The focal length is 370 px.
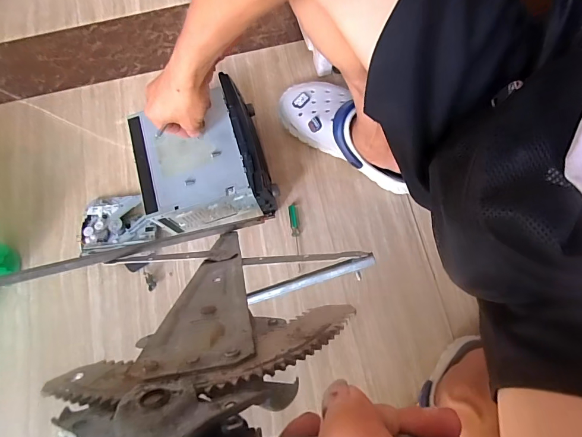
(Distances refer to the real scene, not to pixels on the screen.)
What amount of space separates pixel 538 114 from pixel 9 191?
76.7 centimetres

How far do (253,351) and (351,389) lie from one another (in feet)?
0.236

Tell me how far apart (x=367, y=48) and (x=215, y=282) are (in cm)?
26.6

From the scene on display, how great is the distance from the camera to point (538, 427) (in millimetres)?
263

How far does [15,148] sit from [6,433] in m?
0.464

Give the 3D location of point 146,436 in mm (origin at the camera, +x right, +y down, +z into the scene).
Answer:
(-55, 83, 142)

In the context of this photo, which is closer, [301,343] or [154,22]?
[301,343]

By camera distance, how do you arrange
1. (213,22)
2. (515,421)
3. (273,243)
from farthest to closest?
(273,243) > (213,22) > (515,421)

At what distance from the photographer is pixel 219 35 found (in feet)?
1.127

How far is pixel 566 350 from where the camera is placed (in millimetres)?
296

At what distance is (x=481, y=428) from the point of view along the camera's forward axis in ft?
1.279

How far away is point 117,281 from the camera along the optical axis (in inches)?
23.95

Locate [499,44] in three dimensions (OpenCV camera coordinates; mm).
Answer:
(187, -156, 336)

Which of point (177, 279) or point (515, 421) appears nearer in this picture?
point (515, 421)

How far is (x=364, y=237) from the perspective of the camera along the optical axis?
2.071 feet

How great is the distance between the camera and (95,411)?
16.7cm

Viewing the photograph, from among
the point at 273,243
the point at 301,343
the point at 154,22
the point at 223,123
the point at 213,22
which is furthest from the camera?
the point at 154,22

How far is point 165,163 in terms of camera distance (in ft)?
1.760

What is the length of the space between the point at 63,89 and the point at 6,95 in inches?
4.22

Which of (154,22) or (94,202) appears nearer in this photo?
(94,202)

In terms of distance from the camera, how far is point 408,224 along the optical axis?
0.632 meters

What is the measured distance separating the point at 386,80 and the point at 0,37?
2.549 ft

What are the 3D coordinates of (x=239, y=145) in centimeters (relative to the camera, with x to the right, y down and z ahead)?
(-7.4, -10.5, 54.2)
